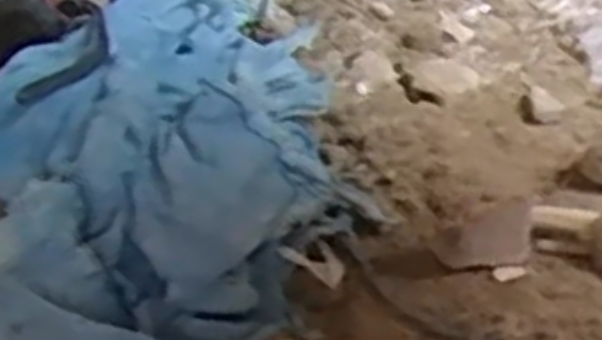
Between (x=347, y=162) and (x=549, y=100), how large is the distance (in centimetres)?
10.9

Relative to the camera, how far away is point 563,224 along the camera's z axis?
54.9 centimetres

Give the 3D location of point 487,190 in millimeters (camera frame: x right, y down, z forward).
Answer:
(88, 10, 586)

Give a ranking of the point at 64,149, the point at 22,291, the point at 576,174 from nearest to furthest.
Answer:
the point at 22,291 → the point at 64,149 → the point at 576,174

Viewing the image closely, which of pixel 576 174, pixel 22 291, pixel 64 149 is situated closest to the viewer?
pixel 22 291

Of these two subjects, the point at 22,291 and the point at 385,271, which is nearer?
the point at 22,291

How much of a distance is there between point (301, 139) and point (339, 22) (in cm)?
12.9

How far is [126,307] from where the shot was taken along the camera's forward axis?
486 millimetres

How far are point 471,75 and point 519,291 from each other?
170 millimetres

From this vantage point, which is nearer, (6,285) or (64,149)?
(6,285)

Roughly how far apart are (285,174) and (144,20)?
0.15 meters

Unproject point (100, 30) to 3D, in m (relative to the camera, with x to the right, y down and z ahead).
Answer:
(-0.097, -0.067, 0.600)

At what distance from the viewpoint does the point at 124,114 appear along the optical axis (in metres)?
0.53

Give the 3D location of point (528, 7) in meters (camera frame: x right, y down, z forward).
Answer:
(0.135, -0.096, 0.739)

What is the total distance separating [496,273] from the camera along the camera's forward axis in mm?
533

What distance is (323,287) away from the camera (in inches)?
20.85

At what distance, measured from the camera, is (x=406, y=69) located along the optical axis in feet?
2.21

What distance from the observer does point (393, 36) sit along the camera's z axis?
0.71m

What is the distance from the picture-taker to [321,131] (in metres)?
0.62

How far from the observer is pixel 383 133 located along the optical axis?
2.049 feet

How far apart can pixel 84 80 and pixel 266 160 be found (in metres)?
0.09

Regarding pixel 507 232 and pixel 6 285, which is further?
pixel 507 232

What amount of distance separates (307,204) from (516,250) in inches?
3.64
